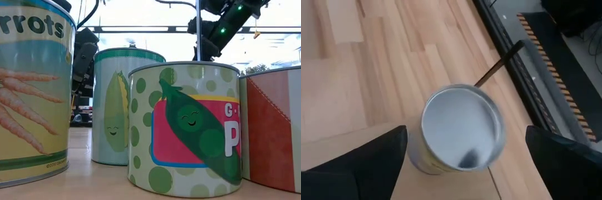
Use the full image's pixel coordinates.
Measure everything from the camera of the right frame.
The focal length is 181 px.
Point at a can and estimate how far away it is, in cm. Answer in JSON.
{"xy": [462, 133], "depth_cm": 13.4}
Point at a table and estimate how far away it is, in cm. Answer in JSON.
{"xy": [359, 73], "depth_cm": 27.1}
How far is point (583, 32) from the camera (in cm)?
217.0
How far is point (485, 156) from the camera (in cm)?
13.2
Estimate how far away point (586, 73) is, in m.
1.954
